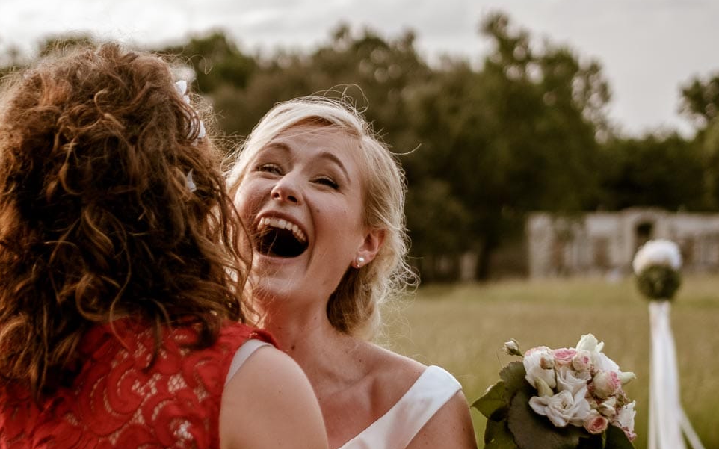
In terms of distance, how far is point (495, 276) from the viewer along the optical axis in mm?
48439

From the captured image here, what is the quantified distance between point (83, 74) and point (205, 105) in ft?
1.25

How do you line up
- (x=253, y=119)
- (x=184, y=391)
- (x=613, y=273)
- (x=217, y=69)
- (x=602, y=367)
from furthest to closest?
(x=217, y=69)
(x=253, y=119)
(x=613, y=273)
(x=602, y=367)
(x=184, y=391)

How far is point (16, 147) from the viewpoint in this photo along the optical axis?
68.0 inches

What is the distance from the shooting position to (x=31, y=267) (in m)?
1.71

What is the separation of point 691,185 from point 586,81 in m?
14.4

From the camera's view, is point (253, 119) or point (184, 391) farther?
point (253, 119)

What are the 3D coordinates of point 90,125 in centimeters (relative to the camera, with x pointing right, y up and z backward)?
(-45, 16, -166)

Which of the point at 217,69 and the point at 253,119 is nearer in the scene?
the point at 253,119

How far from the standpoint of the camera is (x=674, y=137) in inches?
2728

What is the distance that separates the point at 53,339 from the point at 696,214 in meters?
51.2

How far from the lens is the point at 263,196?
299 cm

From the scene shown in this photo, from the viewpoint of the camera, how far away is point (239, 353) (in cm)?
166

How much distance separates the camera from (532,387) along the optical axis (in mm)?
2636

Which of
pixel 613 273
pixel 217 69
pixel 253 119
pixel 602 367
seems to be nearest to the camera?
pixel 602 367

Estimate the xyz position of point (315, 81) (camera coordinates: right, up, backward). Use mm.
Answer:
(-2094, 6457, -46747)

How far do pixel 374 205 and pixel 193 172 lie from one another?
4.68ft

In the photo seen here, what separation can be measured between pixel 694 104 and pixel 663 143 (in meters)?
3.33

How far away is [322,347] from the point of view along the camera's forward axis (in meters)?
3.13

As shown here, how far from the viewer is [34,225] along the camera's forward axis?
5.66 feet

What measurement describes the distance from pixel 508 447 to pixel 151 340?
4.09 feet

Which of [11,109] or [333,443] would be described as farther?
[333,443]

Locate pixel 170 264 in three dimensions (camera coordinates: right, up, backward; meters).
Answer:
(-0.32, -0.07, -1.71)
